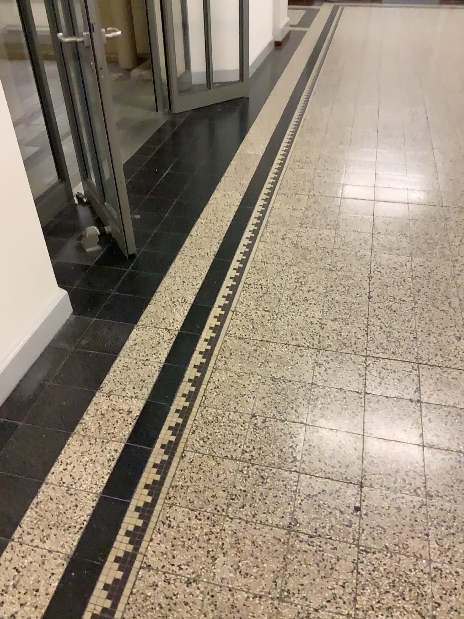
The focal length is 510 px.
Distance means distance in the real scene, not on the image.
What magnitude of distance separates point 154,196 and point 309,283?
1.28 metres

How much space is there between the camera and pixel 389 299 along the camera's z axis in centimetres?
241

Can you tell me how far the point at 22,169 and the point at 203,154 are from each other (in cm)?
203

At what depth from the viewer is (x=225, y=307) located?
7.84 ft

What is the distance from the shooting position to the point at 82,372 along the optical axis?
2.06 metres

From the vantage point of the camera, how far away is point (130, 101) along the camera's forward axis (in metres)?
4.80

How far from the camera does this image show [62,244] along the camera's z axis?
283 cm

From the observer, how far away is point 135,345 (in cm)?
219

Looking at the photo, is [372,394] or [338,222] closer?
[372,394]

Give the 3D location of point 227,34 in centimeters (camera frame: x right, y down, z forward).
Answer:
(-3, -236, 451)

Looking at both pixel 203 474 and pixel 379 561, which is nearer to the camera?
pixel 379 561

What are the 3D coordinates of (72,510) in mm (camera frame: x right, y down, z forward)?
(-494, 646, 1599)

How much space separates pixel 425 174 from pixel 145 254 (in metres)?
2.01

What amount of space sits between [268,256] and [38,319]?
120cm

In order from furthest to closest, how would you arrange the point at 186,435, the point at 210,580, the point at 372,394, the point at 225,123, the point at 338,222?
the point at 225,123 > the point at 338,222 > the point at 372,394 > the point at 186,435 > the point at 210,580

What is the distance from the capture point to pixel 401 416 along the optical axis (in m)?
1.87

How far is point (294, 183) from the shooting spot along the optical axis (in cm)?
338

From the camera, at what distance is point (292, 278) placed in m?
2.56

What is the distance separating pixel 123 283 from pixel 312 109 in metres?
2.90

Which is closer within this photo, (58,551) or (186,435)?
(58,551)

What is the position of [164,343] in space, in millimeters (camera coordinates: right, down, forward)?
(-285, 173, 2197)

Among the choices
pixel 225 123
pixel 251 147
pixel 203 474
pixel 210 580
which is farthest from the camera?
pixel 225 123

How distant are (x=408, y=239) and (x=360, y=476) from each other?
5.14 feet
